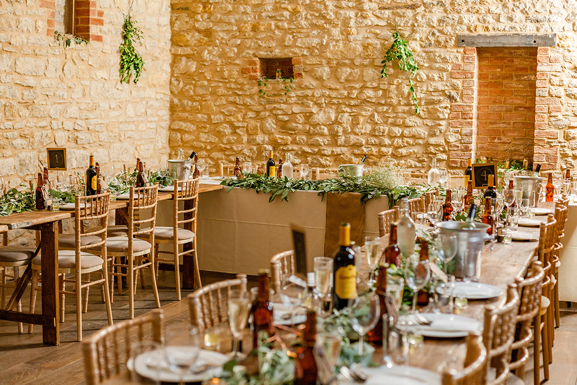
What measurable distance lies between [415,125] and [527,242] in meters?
4.13

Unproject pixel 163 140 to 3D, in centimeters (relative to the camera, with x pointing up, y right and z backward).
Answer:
(70, -167, -820)

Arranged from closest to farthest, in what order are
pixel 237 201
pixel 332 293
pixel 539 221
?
pixel 332 293, pixel 539 221, pixel 237 201

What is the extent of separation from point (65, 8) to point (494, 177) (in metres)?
4.78

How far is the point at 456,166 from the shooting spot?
23.9 feet

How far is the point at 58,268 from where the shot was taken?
13.3 feet

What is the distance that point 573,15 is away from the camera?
671cm

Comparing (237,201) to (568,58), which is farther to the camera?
(568,58)

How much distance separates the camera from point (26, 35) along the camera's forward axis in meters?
5.77

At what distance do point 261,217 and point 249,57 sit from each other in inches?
120

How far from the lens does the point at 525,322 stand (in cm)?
226

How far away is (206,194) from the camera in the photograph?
5.73m

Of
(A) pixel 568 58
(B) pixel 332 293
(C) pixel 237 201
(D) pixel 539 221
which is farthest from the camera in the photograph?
(A) pixel 568 58

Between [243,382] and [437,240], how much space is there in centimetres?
131

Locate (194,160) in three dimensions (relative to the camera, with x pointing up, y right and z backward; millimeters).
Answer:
(327, -965, -6299)

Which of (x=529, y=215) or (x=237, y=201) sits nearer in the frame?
(x=529, y=215)

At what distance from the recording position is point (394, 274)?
2207mm

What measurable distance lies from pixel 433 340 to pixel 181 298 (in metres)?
3.59

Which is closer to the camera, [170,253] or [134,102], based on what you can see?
[170,253]

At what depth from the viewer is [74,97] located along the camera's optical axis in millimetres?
6438

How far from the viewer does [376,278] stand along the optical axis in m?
2.21

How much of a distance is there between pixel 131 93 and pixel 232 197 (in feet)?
8.19

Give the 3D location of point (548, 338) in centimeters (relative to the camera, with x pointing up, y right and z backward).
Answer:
(-90, 161, -380)
